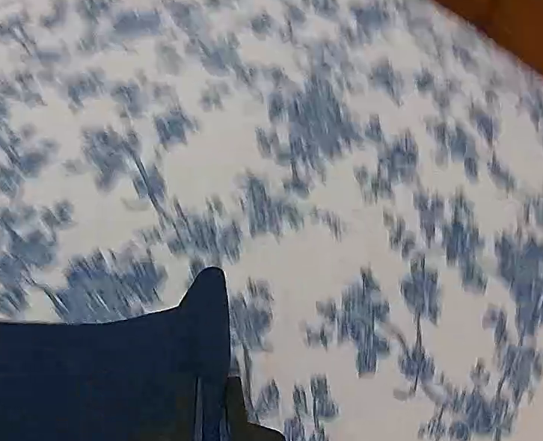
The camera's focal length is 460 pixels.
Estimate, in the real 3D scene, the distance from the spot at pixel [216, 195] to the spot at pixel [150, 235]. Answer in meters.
0.037 meters
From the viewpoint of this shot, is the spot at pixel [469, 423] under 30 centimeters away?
yes
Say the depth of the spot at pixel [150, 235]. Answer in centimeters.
18.1 centimeters
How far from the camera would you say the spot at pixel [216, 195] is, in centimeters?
20.3 centimeters
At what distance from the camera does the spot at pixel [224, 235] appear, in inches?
7.4 inches
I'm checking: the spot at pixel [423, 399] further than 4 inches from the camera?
yes
